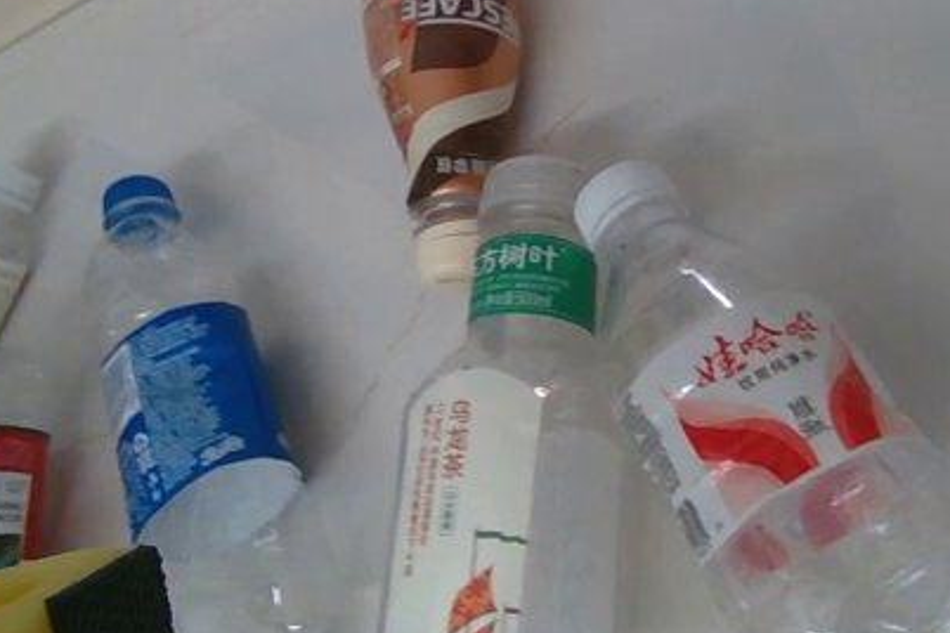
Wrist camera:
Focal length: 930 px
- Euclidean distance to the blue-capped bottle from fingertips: 10.1 inches
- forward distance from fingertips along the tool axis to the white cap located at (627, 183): 7.5 inches
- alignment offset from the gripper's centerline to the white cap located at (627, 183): right 0.1 inches; down 1.2 inches
